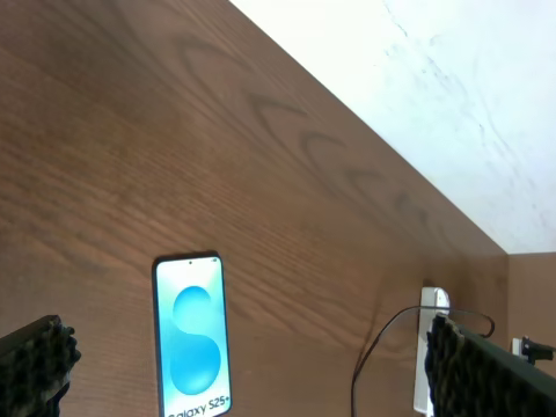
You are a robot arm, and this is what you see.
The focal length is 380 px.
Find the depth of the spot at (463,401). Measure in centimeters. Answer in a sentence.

Judging by eye, the spot at (463,401) is 8.7 centimetres from the camera.

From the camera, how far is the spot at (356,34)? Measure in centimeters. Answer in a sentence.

The spot at (356,34) is at a depth of 46.5 centimetres.

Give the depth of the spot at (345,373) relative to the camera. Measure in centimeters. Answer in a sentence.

In camera coordinates, the spot at (345,373) has a depth of 51.5 centimetres.

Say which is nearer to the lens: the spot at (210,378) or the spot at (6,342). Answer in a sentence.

The nearer to the camera, of the spot at (210,378) and the spot at (6,342), is the spot at (6,342).

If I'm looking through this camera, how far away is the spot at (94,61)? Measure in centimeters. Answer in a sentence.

The z-distance from the camera to the spot at (94,61) is 32.9 centimetres.

